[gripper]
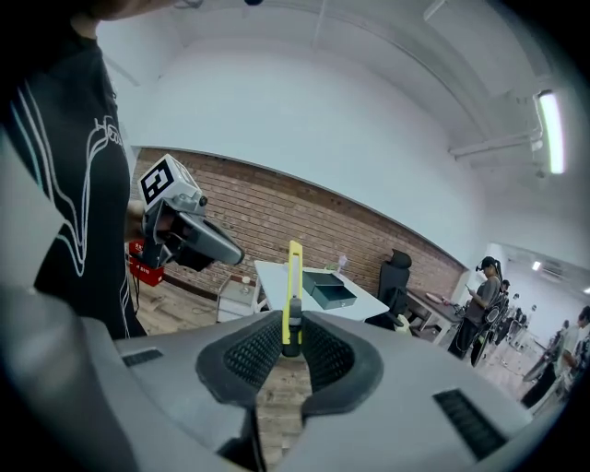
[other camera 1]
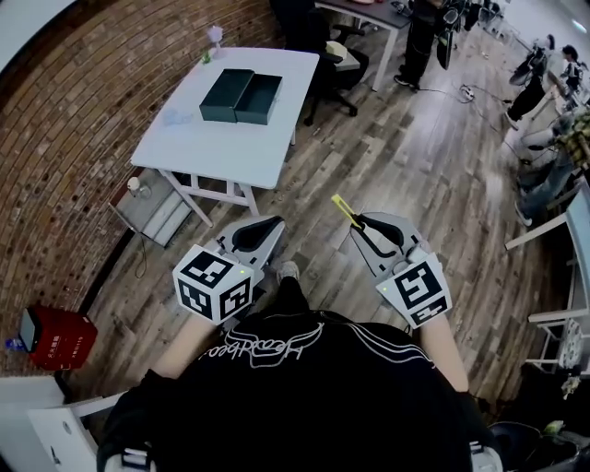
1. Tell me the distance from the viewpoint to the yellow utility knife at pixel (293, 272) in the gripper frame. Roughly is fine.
12 cm
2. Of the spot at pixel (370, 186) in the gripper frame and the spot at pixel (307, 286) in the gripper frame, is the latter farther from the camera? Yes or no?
No
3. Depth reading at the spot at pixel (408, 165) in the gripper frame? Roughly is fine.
112 cm
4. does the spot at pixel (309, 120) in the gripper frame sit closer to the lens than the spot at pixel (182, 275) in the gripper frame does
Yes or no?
Yes
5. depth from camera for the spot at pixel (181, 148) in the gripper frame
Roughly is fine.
88 cm
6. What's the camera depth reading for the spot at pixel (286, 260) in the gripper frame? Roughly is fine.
131 cm
